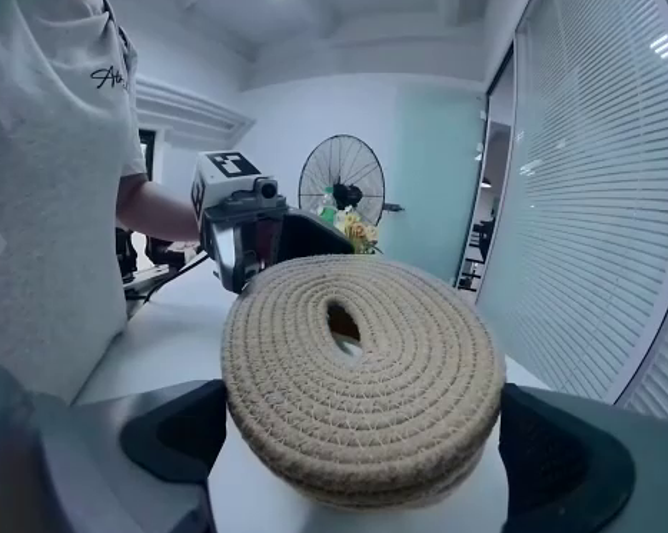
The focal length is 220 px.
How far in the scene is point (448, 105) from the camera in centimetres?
169.6

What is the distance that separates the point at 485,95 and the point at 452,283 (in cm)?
200.8

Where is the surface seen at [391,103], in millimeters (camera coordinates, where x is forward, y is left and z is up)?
(1914, -550, 1702)

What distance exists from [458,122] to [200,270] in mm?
2404

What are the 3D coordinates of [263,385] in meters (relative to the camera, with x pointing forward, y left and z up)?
(0.092, 0.034, -0.055)

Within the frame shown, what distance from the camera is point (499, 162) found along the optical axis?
1.620m

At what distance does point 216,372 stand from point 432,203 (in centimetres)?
224.0

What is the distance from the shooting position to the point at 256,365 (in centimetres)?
9.9

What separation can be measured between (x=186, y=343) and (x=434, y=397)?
310mm

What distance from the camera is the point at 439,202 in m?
1.976

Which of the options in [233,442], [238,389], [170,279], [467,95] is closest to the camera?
[238,389]

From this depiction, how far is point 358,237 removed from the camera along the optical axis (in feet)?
1.776

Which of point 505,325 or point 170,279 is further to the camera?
point 505,325

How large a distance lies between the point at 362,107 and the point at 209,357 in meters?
2.593

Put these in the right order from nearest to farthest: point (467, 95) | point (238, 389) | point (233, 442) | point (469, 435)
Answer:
point (469, 435)
point (238, 389)
point (233, 442)
point (467, 95)

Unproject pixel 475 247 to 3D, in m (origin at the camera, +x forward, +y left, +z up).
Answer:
(1.981, -1.470, 0.212)

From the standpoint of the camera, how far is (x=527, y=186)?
0.783 metres

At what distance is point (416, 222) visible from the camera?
210.9cm

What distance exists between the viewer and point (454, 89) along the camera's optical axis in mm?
1631

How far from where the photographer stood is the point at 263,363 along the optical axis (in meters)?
0.100

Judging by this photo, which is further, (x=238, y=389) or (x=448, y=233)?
(x=448, y=233)

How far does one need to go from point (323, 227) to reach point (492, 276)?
1.253m

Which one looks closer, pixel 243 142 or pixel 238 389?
pixel 238 389
